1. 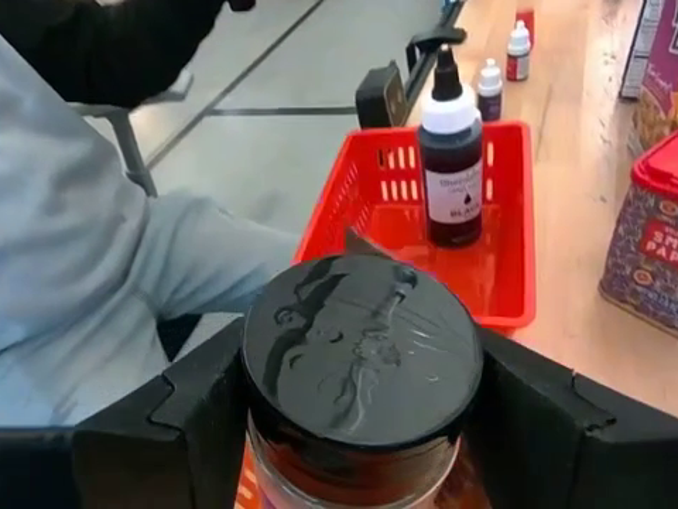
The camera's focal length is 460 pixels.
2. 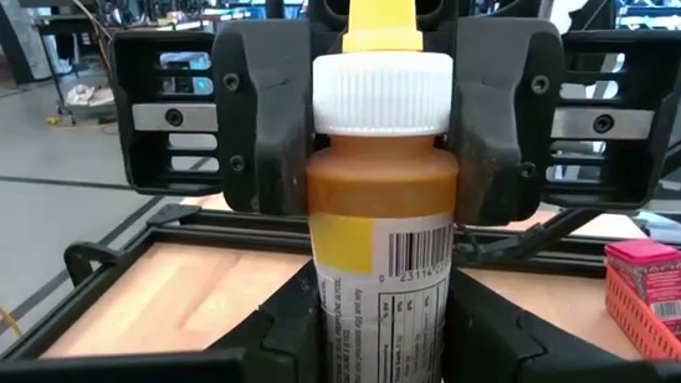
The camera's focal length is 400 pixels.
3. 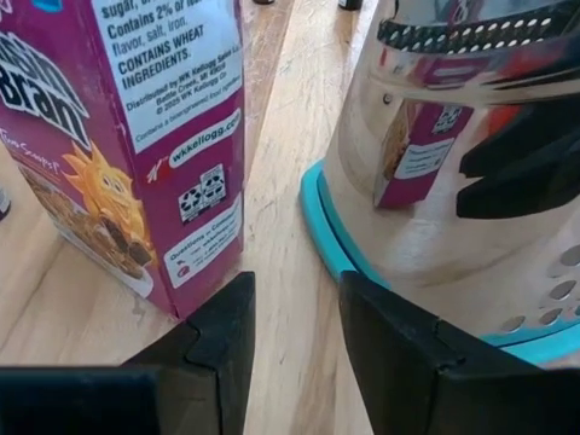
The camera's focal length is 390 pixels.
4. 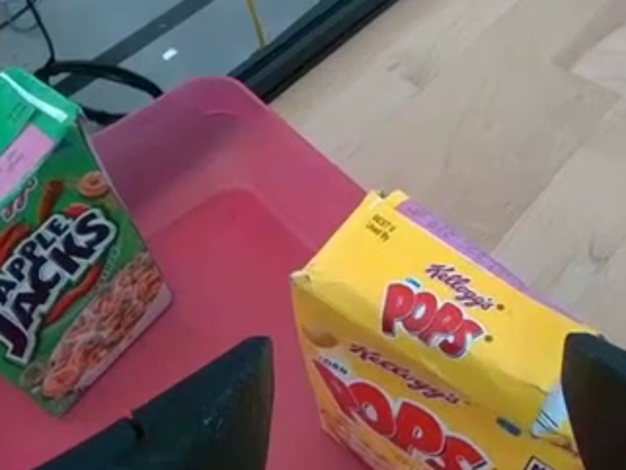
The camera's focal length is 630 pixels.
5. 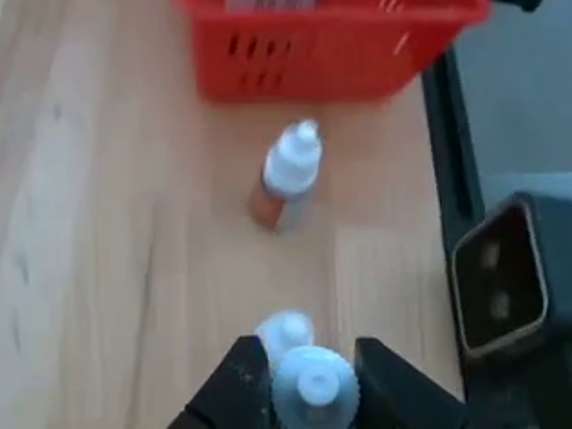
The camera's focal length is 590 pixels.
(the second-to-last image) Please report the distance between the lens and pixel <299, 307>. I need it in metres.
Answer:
0.174 m
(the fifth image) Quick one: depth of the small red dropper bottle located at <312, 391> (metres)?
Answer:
0.084 m
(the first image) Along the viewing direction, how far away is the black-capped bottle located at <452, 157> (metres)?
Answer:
0.251 m
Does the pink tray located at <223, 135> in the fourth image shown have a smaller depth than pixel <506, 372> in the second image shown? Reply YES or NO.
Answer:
NO
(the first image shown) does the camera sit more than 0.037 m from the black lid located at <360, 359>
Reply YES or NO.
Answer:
YES
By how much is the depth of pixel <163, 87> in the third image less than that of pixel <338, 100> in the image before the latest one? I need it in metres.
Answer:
0.291 m
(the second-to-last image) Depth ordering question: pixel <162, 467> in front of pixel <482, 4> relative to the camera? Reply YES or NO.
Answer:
YES
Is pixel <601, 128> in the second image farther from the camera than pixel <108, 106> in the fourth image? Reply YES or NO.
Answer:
NO
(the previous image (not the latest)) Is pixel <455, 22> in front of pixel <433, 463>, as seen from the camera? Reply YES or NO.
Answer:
NO
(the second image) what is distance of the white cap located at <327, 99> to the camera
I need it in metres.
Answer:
0.073 m
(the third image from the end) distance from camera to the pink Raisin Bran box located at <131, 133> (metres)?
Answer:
0.080 m
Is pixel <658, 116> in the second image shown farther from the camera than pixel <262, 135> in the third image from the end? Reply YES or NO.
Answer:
NO
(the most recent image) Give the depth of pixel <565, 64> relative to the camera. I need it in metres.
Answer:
1.593 m
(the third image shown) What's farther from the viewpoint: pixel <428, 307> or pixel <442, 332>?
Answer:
pixel <428, 307>
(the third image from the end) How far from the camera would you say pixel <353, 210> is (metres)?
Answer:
0.155 m
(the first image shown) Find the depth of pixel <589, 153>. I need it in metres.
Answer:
0.340 m
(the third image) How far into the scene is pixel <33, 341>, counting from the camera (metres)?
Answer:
0.137 m
